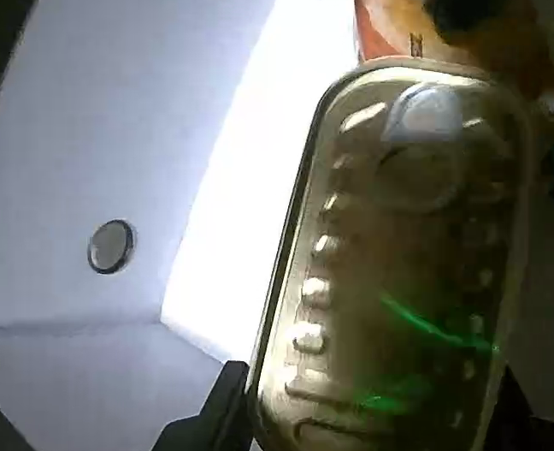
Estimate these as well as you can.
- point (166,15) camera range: 165 mm
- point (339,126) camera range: 110 mm
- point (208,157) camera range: 204 mm
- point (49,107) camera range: 144 mm
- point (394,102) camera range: 105 mm
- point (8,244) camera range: 148 mm
